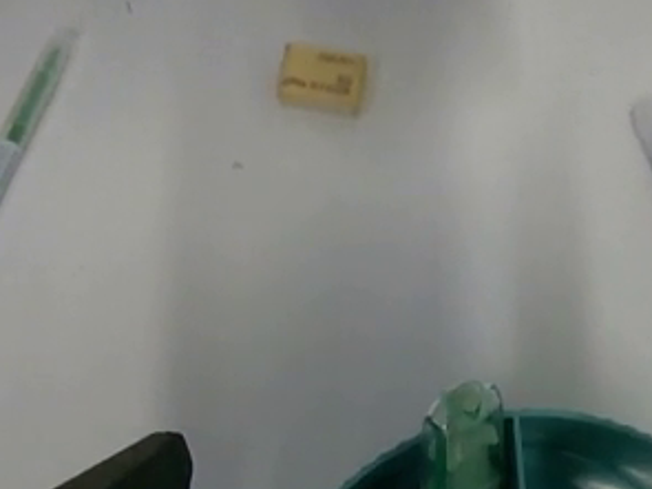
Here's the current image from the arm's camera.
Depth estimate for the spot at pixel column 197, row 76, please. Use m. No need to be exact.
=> I'd say 0.37 meters.
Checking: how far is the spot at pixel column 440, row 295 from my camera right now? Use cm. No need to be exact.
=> Somewhere near 33 centimeters.
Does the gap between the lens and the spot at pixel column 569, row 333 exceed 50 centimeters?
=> No.
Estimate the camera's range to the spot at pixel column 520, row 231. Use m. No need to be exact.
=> About 0.34 meters from the camera.
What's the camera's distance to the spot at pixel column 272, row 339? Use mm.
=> It's 335 millimeters away.
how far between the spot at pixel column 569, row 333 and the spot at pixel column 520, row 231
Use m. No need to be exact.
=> That's roughly 0.04 meters.
